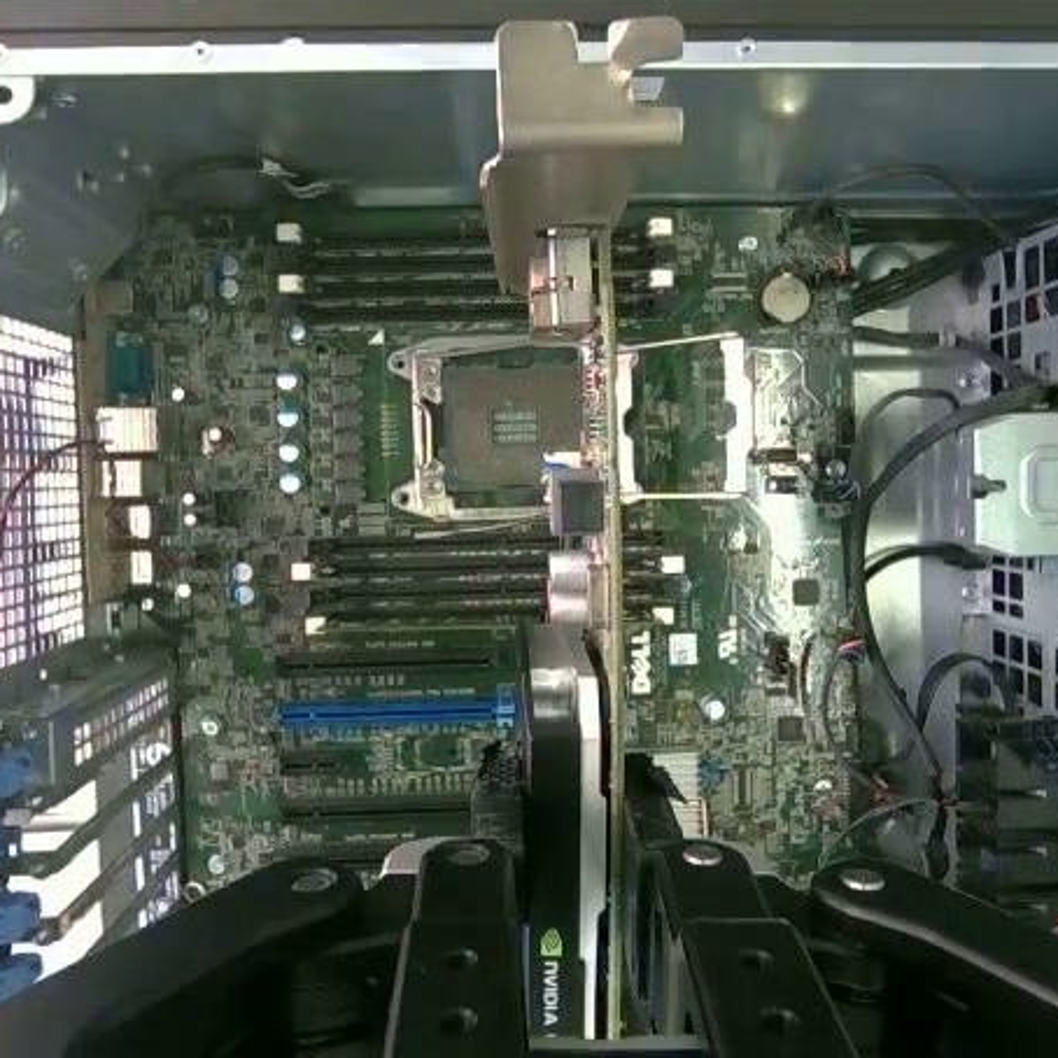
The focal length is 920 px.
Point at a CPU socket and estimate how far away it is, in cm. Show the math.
Pixel: (495, 399)
Edges: (485, 336), (488, 518)
Span in the image = √((488 - 485)² + (518 - 336)²) = 182 px
True span ≈ 7.5 cm
Depth = focal length × true span / span in the image = 920 × 7.5 / 182 = 37.9 cm
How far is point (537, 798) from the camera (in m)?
0.135
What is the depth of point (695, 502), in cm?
38.4
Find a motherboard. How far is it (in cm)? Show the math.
Pixel: (343, 539)
Edges: (117, 546), (837, 538)
Span in the image = √((837 - 117)² + (546 - 538)²) = 720 px
True span ≈ 29.4 cm
Depth = focal length × true span / span in the image = 920 × 29.4 / 720 = 37.6 cm
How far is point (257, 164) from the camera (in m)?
0.325
